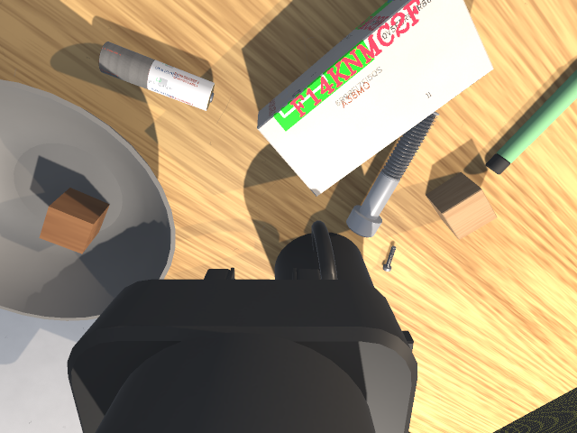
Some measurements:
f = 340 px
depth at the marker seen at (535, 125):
241 mm
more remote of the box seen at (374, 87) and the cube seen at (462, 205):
the cube
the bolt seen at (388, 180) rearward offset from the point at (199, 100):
34 mm
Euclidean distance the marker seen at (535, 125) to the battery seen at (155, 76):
257 mm
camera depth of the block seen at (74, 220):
234 mm
